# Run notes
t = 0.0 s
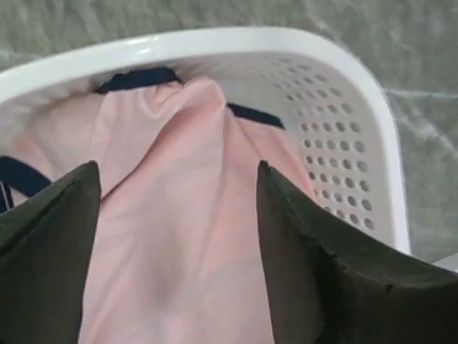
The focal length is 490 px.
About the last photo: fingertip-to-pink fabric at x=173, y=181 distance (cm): 13.1
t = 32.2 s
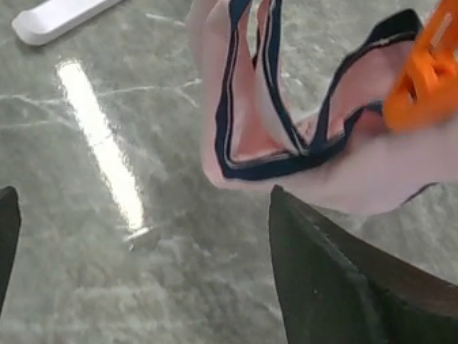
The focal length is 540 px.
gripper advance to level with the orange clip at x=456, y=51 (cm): 4.7
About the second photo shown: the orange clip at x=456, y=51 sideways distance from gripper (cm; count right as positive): +9.9
